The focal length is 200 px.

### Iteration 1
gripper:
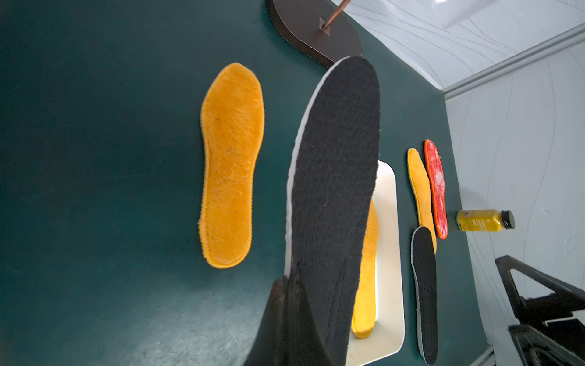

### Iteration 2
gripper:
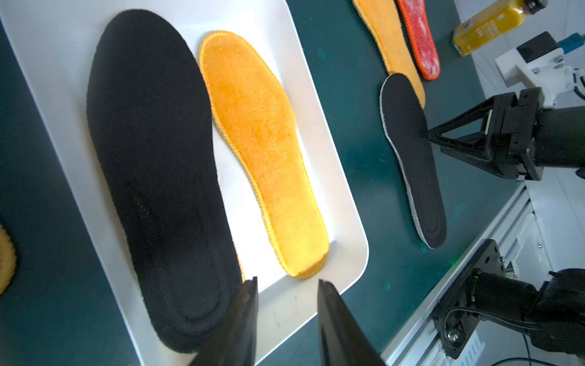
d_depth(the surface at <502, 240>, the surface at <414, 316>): 11.6 cm
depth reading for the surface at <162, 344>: 14.6 cm
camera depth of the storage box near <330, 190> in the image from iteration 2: 21.3 cm
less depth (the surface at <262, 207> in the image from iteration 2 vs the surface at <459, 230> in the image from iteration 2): the surface at <262, 207> in the image from iteration 2
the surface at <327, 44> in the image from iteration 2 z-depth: 25.3 cm
